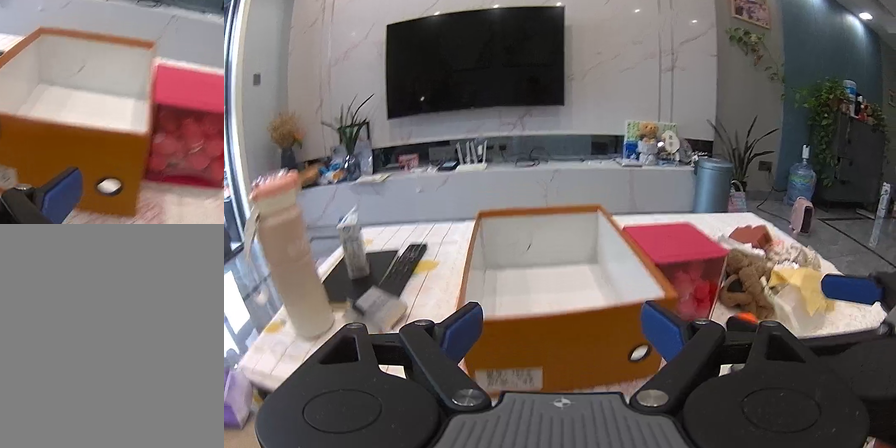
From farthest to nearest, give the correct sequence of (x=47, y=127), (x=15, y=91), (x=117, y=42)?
(x=117, y=42) → (x=15, y=91) → (x=47, y=127)

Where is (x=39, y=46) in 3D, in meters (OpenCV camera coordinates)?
(-0.128, -0.112, 0.518)

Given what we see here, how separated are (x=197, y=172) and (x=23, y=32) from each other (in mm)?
1815

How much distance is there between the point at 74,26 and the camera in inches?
72.42

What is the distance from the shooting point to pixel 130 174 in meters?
0.28

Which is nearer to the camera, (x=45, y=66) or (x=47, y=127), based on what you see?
(x=47, y=127)

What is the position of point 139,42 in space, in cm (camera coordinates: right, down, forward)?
(4.4, -11.4, 49.4)

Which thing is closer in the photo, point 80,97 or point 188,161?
point 188,161

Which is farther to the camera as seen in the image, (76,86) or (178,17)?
(178,17)

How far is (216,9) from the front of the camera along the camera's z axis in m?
1.84

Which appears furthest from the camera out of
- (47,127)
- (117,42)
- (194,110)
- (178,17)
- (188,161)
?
(178,17)

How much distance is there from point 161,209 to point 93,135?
0.421ft

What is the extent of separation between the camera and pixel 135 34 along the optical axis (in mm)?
1786

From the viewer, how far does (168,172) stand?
0.36m

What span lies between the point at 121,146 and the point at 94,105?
245mm

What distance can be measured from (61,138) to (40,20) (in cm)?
174.8

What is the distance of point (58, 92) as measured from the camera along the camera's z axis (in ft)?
1.76

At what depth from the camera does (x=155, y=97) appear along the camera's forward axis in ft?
1.06

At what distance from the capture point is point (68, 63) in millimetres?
529

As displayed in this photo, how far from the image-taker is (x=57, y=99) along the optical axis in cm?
51.3

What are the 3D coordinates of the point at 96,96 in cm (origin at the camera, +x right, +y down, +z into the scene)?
(-2.7, -2.7, 53.2)

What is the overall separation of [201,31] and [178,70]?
1428mm

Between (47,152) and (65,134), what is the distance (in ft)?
0.10
